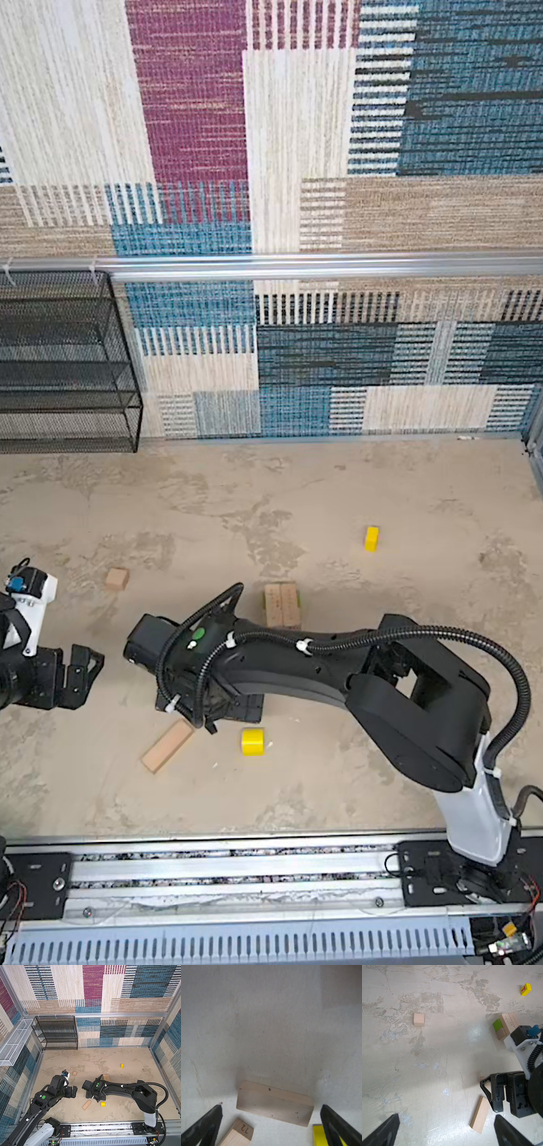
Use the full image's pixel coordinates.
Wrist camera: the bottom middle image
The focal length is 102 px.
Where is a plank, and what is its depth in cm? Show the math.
Location: (274, 1103)
Edges: (237, 1094), (312, 1113)
Size in the image = sqrt((312 - 237)**2 + (1113 - 1094)**2) = 77 px
True size ~ 7.5 cm
Depth = focal length * true size / size in the image = 102 * 7.5 / 77 = 9.9 cm
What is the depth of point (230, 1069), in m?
0.11
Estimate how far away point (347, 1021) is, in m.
0.09
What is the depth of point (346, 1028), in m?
0.09
